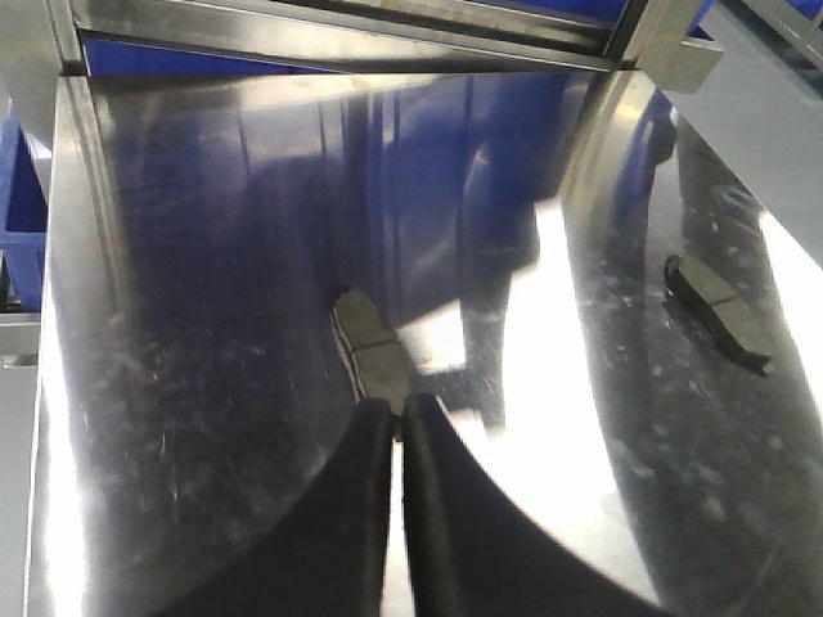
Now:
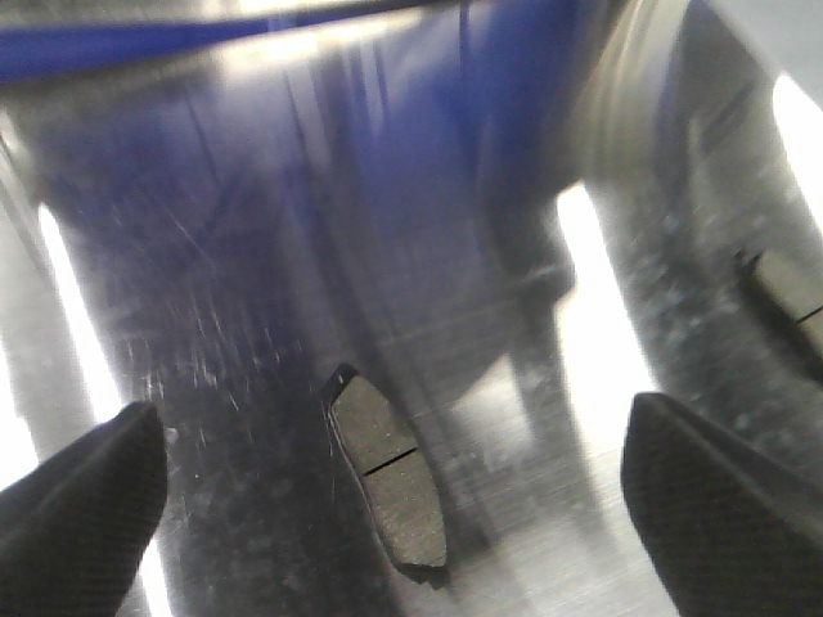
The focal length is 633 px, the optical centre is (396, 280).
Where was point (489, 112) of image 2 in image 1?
[478, 145]
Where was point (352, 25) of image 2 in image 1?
[379, 78]
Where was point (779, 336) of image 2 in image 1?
[694, 318]
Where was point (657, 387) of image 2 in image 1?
[590, 337]
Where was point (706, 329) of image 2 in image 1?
[636, 305]
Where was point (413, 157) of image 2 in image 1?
[416, 164]
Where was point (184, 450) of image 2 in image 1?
[216, 320]
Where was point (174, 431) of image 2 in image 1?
[209, 308]
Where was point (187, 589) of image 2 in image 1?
[203, 409]
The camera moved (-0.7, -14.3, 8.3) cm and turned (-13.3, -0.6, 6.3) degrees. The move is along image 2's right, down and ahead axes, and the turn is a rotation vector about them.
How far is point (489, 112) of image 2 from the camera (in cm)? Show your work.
In image 1: (478, 145)
Lens distortion: small
With the camera's turn undone = (478, 145) rotated by (13.3, 0.6, -6.3) degrees = (467, -29)
Parallax in y = -29 - 112 = -141 px
Pixels from centre = -29 - 280 = -309 px
Depth = (focal length × move down - pixels from centre × move ahead) / parallax = (633 × (-14.3) - (-309) × 8.3) / (-141) = (-9051.9 - (-2564.7)) / (-141) = -6487.2 / (-141) = 46.0 cm
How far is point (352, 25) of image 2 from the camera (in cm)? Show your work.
In image 1: (379, 78)
Lens distortion: small
With the camera's turn undone = (379, 78) rotated by (13.3, 0.6, -6.3) degrees = (351, -97)
Parallax in y = -97 - 25 = -122 px
Pixels from centre = -97 - 280 = -377 px
Depth = (focal length × move down - pixels from centre × move ahead) / parallax = (633 × (-14.3) - (-377) × 8.3) / (-122) = (-9051.9 - (-3129.1)) / (-122) = -5922.8 / (-122) = 48.5 cm
